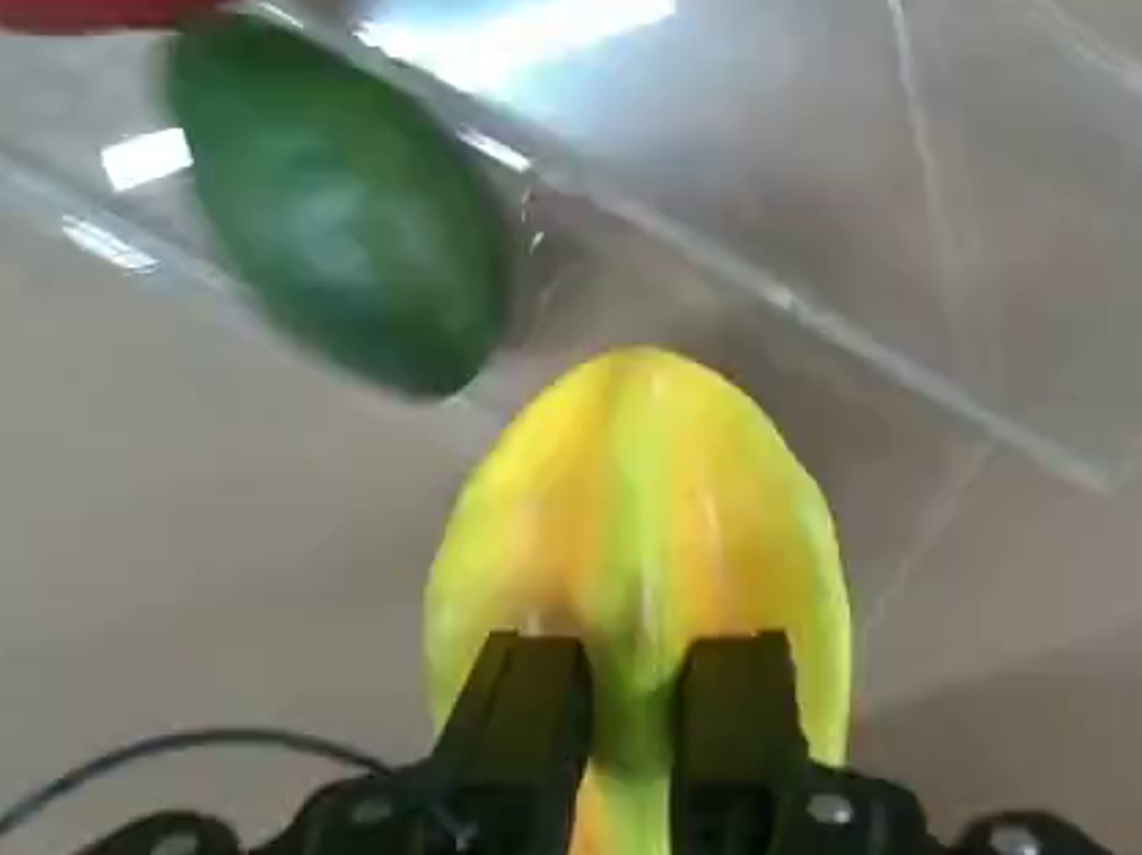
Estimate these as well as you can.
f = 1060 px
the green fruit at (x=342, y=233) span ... 95 millimeters
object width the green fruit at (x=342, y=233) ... 55 millimeters
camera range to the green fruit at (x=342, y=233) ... 217 millimeters
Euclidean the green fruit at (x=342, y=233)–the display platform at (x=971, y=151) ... 178 millimeters
